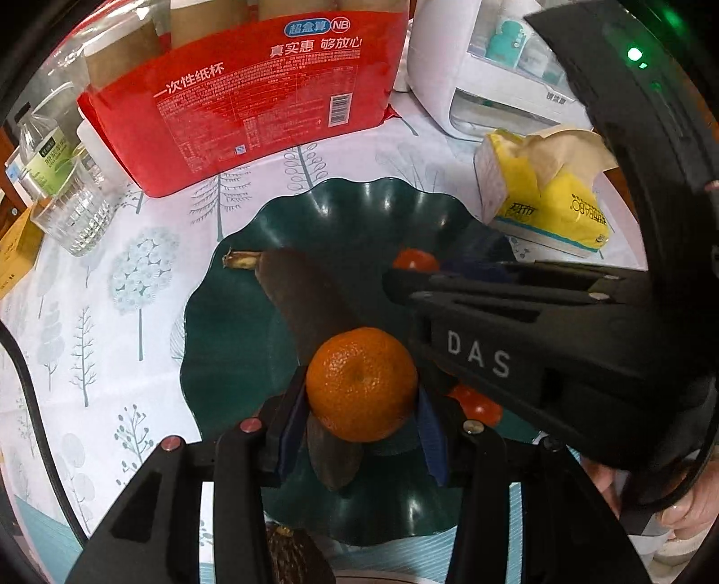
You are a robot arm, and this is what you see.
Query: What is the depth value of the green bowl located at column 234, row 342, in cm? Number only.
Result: 15.8
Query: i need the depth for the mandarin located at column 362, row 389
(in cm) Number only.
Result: 9.3
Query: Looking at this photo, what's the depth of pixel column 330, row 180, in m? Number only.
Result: 0.191
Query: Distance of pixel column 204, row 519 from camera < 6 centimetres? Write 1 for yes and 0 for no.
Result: 0
